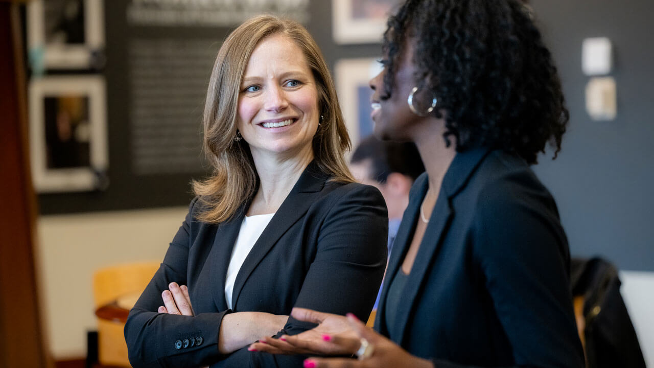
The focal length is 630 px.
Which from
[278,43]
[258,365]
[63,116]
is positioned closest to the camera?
[258,365]

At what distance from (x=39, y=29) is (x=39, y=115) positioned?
67 centimetres

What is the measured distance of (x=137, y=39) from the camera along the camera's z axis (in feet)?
17.1

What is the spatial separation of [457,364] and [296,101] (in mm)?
1012

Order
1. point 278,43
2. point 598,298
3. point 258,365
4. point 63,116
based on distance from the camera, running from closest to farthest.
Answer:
point 258,365 → point 278,43 → point 598,298 → point 63,116

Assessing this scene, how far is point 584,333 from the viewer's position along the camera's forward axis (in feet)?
9.30

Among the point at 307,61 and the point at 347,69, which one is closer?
the point at 307,61

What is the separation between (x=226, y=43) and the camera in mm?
2045

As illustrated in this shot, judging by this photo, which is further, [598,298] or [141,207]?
[141,207]

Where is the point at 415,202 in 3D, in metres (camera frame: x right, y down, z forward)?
(0.23, 0.05, 1.64)

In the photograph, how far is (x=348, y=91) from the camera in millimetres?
5809

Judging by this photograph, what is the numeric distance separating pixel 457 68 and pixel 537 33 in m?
0.20

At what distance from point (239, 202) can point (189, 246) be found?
228mm

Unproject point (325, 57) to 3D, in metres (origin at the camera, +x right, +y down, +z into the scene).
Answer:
(-0.02, -1.18, 5.88)

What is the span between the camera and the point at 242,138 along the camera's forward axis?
7.24ft

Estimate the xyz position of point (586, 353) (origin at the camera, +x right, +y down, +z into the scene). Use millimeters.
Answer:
(1125, 733, 2740)

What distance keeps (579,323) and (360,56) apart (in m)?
3.11

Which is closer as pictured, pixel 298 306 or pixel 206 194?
pixel 298 306

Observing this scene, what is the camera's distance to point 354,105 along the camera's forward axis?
5801 mm

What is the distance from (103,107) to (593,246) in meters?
4.33

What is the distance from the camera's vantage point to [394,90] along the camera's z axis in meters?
1.45

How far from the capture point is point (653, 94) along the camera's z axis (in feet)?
17.4

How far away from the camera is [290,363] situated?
1.68 m
